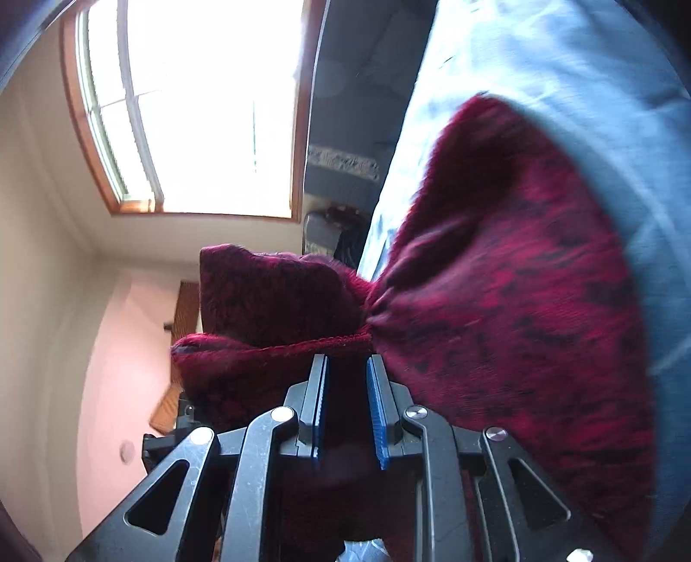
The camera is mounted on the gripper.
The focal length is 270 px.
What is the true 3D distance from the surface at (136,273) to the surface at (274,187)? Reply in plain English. Approximately 5.9 ft.
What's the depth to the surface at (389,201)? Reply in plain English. Roughly 1.2 ft from the viewpoint.
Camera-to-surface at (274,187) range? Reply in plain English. It's about 5.8 ft away.
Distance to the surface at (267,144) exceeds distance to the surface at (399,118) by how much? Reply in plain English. 1.9 ft more distance.
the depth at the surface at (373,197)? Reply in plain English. The depth is 4.3 ft.
